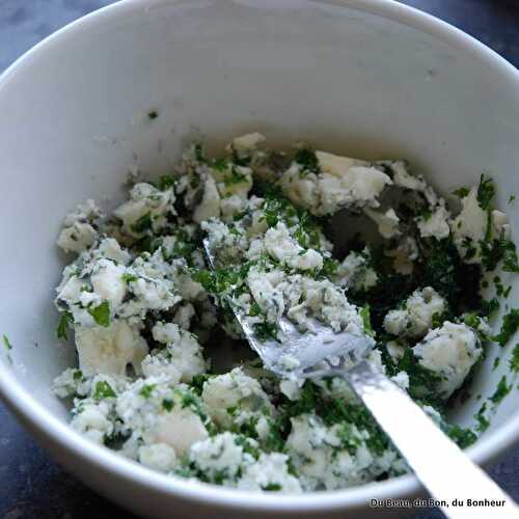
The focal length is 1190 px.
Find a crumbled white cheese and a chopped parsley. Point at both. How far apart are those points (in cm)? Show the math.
Crumbled white cheese: pixel (334, 185), depth ~ 27.8 cm
Chopped parsley: pixel (485, 192), depth ~ 26.7 cm
Gap across the image ~ 3.3 cm
Depth gap = 27.8 - 26.7 = 1.1 cm
Straight-line distance = sqrt(gap across the image**2 + depth gap**2) = sqrt(3.3**2 + 1.1**2) = 3.5 cm
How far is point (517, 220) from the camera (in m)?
0.258
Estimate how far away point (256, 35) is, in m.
0.278
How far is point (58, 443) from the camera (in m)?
0.209
